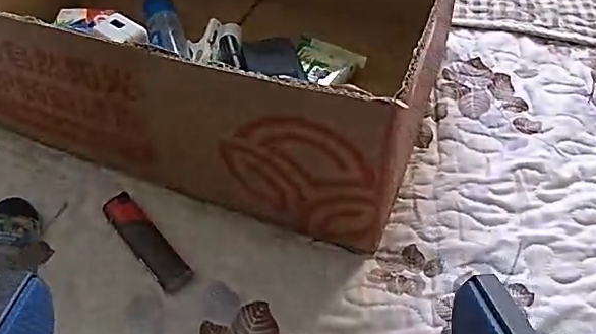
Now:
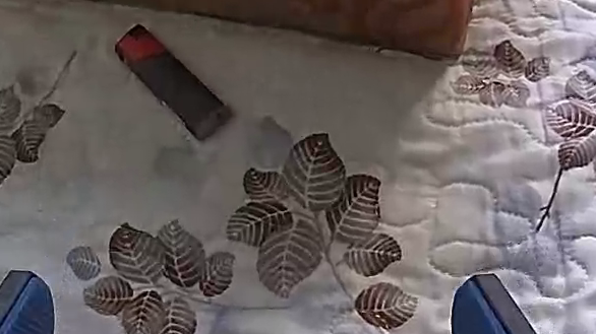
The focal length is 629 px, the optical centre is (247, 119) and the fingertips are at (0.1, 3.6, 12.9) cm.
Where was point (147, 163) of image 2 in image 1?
[124, 307]
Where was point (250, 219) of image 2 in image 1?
out of view
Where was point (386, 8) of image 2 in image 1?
[324, 214]
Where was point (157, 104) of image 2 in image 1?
[135, 260]
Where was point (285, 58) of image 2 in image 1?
[241, 240]
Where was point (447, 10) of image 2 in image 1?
[370, 221]
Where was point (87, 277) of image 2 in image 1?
out of view
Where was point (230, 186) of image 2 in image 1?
[189, 332]
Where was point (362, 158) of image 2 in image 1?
[292, 324]
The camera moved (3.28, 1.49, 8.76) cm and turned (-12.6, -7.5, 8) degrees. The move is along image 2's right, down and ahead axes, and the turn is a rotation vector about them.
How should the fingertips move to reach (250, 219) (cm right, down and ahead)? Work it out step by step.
Same point in image 1: out of view, so can't triangulate
Depth by eye ≈ 26.7 cm
Right of the camera = (x - centre x) * depth / focal length = (250 - 247) * 26.7 / 629 = 0.1 cm
Down from the camera = (y - centre y) * depth / focal length = (219 - 119) * 26.7 / 629 = 4.2 cm
From the fingertips = (right, down, depth) - fingertips = (0.1, 4.2, 26.7) - (0.1, 3.6, 12.9) = (0.0, 0.6, 13.8) cm
If I closed now, would that point be between the fingertips? no
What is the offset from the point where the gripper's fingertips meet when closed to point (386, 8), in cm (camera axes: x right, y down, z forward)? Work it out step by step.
Same point in image 1: (324, 214)
Lens distortion: too large to triangulate
Depth by eye ≈ 27.4 cm
Right of the camera ≈ 6.2 cm
Down from the camera ≈ -5.0 cm
From the fingertips = (right, down, depth) - fingertips = (6.2, -5.0, 27.4) - (0.1, 3.6, 12.9) = (6.1, -8.6, 14.5) cm
If I closed now, would that point be between the fingertips? no
